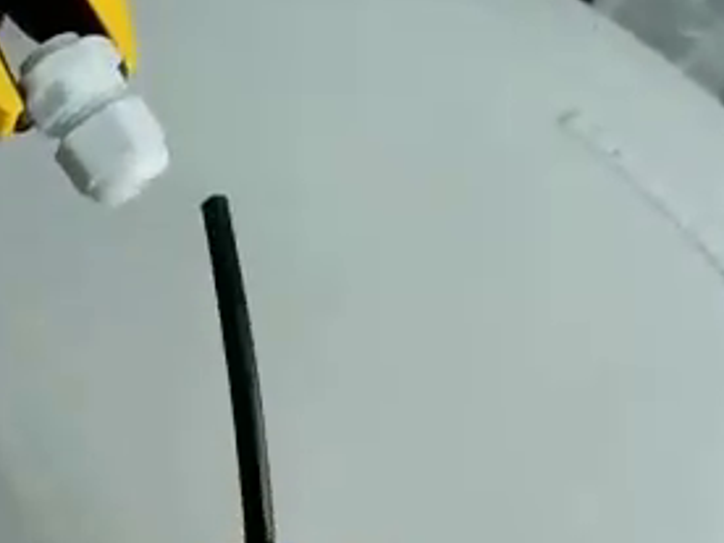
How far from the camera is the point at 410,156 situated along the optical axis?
39.4 cm

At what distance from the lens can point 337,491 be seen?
0.22 meters

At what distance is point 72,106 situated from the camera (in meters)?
0.08

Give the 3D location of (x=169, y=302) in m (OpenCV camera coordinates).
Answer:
(-0.092, 0.015, 0.254)

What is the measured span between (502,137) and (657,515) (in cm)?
31.7

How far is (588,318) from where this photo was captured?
0.34m

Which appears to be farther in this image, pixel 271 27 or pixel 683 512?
pixel 271 27

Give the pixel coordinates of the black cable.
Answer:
(245,394)

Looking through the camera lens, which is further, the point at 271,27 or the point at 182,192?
the point at 271,27

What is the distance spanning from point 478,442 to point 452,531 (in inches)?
1.87

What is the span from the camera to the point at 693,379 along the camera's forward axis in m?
0.33

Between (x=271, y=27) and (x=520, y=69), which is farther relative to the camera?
(x=520, y=69)

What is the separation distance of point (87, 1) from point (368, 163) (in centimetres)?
28.5

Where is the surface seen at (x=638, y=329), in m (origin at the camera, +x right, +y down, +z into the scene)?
(0.191, 0.037, 0.344)

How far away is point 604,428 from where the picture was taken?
0.28m

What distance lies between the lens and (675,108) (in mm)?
712

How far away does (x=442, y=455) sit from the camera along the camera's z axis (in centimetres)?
24.2

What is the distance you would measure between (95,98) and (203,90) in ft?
1.06
